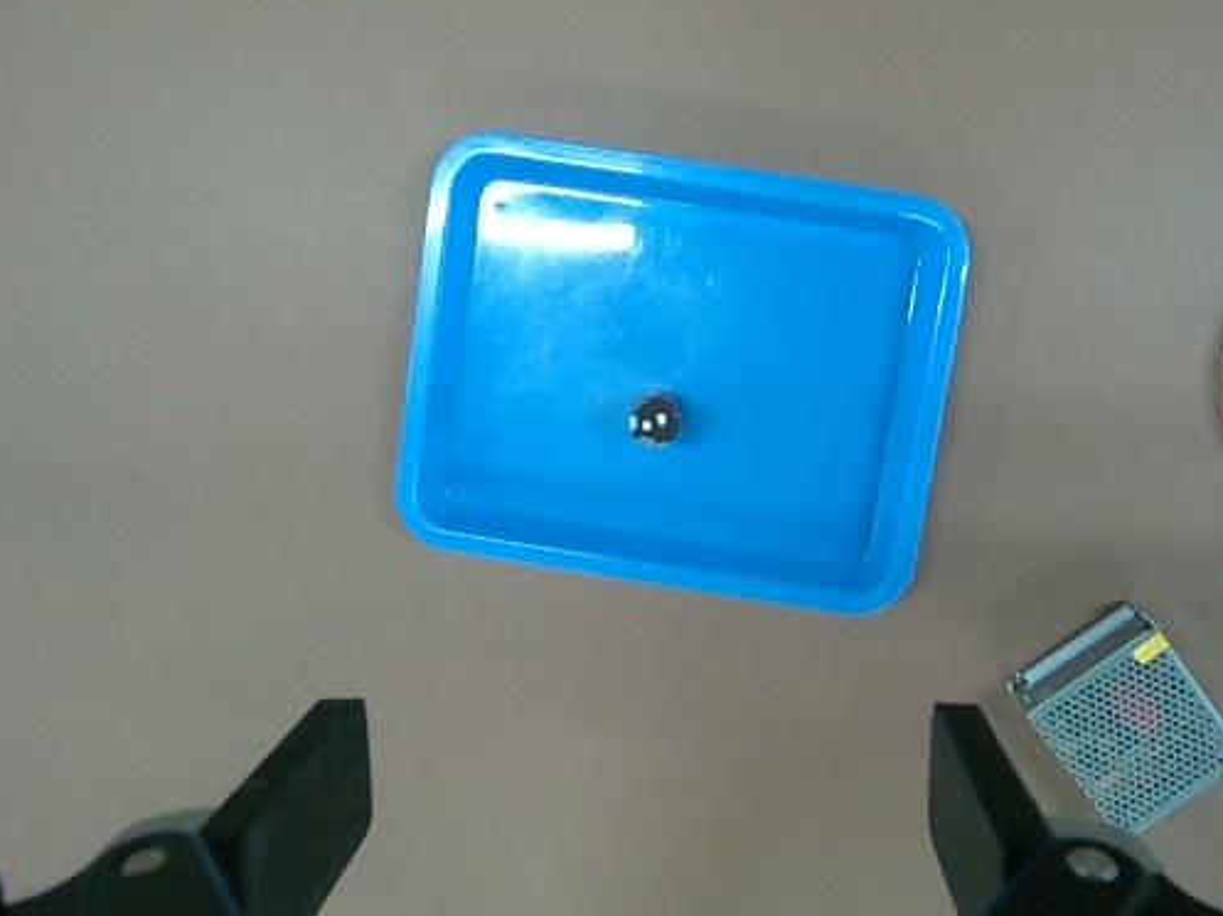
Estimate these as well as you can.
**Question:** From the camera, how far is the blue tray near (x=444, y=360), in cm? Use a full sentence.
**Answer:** The estimated depth of the blue tray near (x=444, y=360) from the camera is 61.4 cm.

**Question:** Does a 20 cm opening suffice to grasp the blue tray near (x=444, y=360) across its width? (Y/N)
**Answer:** N

